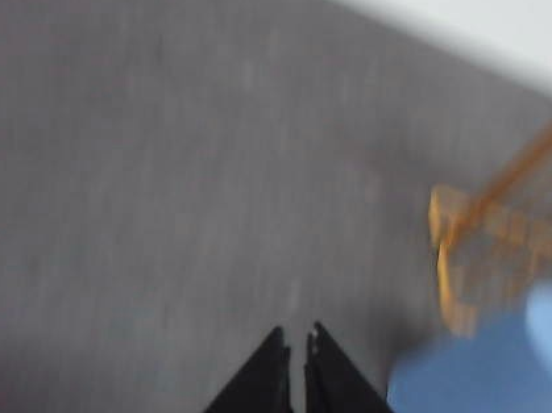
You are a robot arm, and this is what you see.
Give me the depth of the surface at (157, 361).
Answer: Somewhere near 31.9 centimetres.
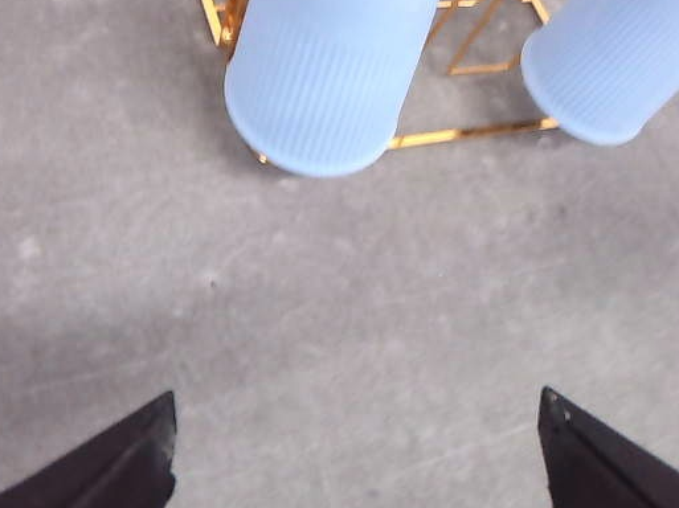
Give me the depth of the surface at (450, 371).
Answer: Somewhere near 30.8 centimetres.
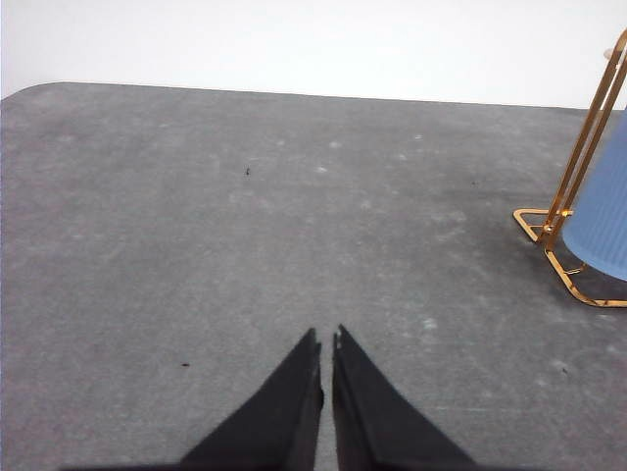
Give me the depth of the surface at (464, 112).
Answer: Somewhere near 67.3 centimetres.
